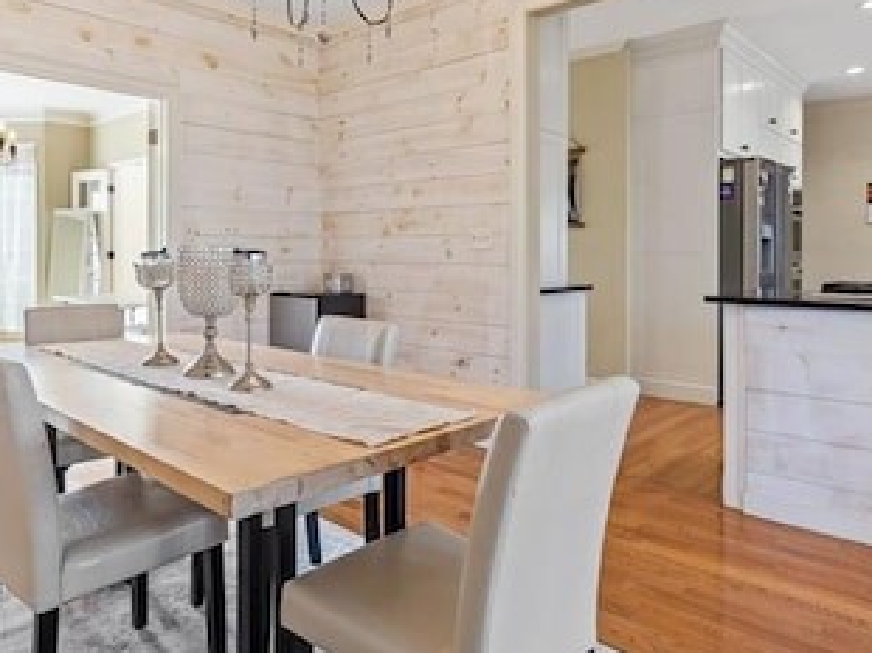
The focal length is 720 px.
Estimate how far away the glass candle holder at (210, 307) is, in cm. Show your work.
Edges: (202, 246), (216, 380)
True size ≈ 36.2 cm
Size in the image = √((216 - 202)² + (380 - 246)²) = 135 px
Distance from the camera = focal length × true size / size in the image = 720 × 36.2 / 135 = 193.1 cm
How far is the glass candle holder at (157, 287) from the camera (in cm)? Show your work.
Edges: (153, 249), (157, 367)
True size ≈ 34.1 cm
Size in the image = √((157 - 153)² + (367 - 249)²) = 118 px
Distance from the camera = focal length × true size / size in the image = 720 × 34.1 / 118 = 208.1 cm
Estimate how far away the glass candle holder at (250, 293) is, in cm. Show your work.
Edges: (250, 248), (250, 392)
True size ≈ 37.5 cm
Size in the image = 392 - 248 = 144 px
Distance from the camera = focal length × true size / size in the image = 720 × 37.5 / 144 = 187.5 cm
